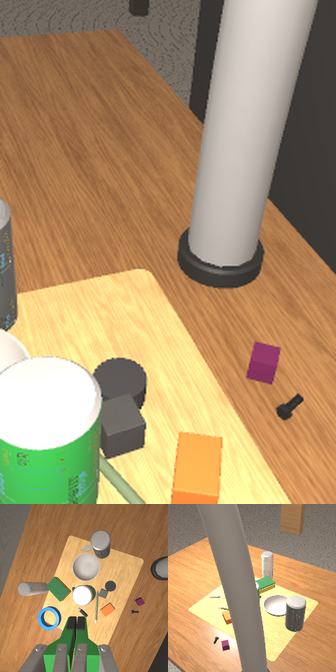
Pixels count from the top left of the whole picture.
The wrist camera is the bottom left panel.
Q1. Robot, how far are your fingertips from the pen?
A) 28 in B) 14 in
A1. B

Q2. How far is the plug at (83,612) from where the fingertips are?
A) 14 in B) 23 in
A2. A

Q3. how far forward must the claw go to be level with the can at (83,595)
A) 10 in B) 6 in
A3. A

